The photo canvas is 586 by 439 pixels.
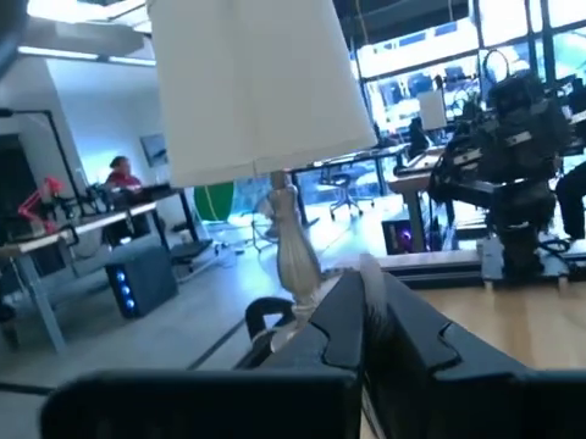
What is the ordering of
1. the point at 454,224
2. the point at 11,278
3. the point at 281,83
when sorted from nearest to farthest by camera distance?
1. the point at 281,83
2. the point at 454,224
3. the point at 11,278

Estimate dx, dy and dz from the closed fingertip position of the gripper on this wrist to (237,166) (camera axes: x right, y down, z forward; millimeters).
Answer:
(-74, -71, 281)

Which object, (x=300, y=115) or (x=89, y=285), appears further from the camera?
(x=89, y=285)

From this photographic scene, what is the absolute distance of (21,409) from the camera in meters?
2.339

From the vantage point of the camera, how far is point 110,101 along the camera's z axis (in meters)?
4.468

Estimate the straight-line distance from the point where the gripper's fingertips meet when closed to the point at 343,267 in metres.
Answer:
0.731

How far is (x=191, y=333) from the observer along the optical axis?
277.2cm

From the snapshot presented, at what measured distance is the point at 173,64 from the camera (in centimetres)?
40.9

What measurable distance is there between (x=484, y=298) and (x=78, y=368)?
2.824m

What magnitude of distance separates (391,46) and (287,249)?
395.3cm

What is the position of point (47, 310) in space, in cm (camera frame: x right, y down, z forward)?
(-183.2, 68.4, 313.8)

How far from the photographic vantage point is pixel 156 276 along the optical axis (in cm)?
355.8

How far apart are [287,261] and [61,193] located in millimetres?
3974

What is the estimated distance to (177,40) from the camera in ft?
1.322

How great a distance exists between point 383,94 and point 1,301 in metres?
3.916

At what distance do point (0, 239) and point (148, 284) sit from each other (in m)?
1.144

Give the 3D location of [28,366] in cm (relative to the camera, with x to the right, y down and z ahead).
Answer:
(-182.9, 102.7, 292.2)

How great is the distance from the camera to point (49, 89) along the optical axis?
165.71 inches

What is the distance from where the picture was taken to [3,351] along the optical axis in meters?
3.344

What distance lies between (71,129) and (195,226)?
5.399ft

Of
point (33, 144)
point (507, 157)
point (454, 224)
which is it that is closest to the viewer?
point (507, 157)

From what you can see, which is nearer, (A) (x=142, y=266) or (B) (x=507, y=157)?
(B) (x=507, y=157)

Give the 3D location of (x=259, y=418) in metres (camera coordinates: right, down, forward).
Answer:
(-0.003, 0.019, 0.037)

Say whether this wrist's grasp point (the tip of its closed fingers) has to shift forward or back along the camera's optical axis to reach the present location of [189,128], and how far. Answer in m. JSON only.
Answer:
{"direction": "forward", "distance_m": 0.304}

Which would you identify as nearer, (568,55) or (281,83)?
(281,83)

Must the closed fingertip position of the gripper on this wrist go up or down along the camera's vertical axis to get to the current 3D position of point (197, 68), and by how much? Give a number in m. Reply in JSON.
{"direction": "up", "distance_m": 0.167}

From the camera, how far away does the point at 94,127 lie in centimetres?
434.5
